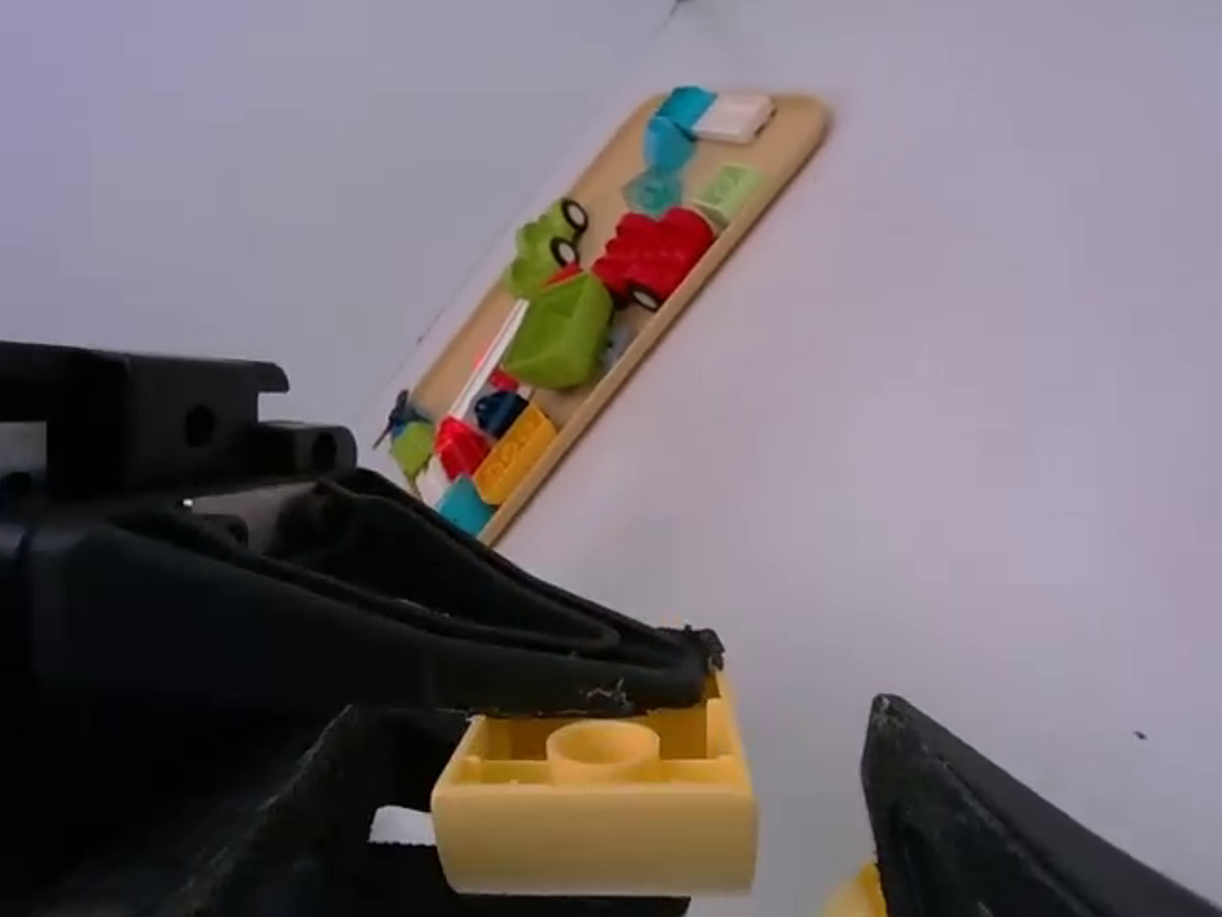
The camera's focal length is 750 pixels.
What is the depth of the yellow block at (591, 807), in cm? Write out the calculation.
Actual span ≈ 3.2 cm
Endpoints: (436, 837), (752, 778)
Span in pixels = √((752 - 436)² + (837 - 778)²) = 321 px
Depth = focal length · actual span / span in pixels = 750 · 3.2 / 321 = 7.5 cm
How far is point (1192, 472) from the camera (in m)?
0.22
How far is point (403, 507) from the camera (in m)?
0.14
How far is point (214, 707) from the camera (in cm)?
9.0
